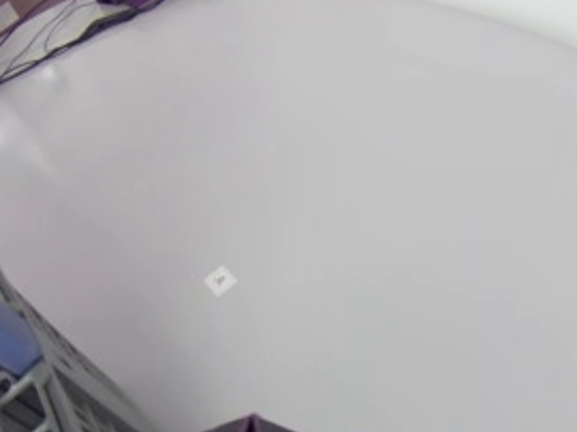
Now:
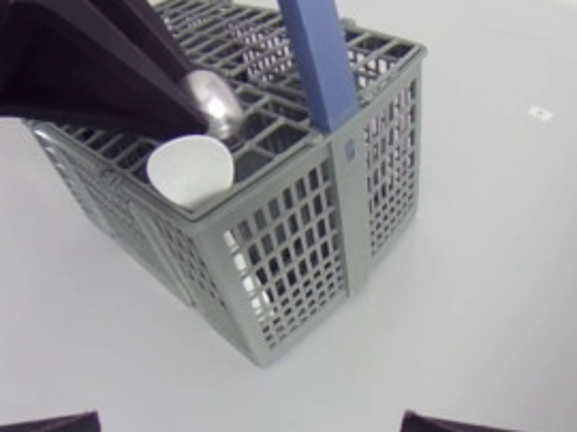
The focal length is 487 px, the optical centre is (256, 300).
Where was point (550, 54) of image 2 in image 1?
out of view
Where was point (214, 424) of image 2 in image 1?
out of view
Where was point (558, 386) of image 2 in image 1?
out of view
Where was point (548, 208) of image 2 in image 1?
out of view
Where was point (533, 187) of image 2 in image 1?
out of view
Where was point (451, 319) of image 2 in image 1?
out of view
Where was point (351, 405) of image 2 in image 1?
out of view
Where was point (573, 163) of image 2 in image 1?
out of view
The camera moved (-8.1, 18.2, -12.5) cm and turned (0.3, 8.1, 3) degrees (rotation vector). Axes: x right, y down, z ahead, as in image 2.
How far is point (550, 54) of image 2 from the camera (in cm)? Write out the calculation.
In image 1: out of view, so can't triangulate
Estimated depth ~ 37.4 cm
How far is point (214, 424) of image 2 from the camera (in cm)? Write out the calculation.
In image 1: out of view, so can't triangulate
Estimated depth ~ 24.9 cm
